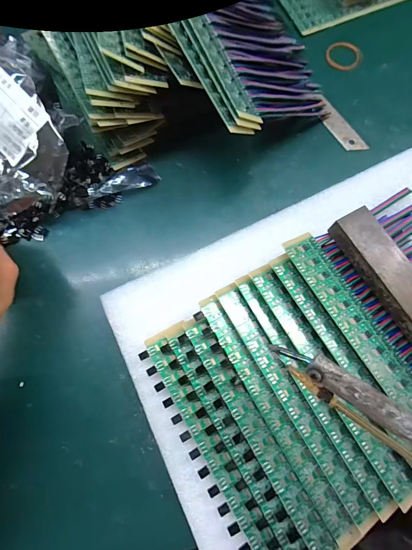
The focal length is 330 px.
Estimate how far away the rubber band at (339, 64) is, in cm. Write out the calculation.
Opposite edges: (324, 56), (362, 56)
Actual size ≈ 3.8 cm
Size in pixels = 362 - 324 = 38 px
Distance = focal length * actual size / size in pixels = 330 * 3.8 / 38 = 33.0 cm
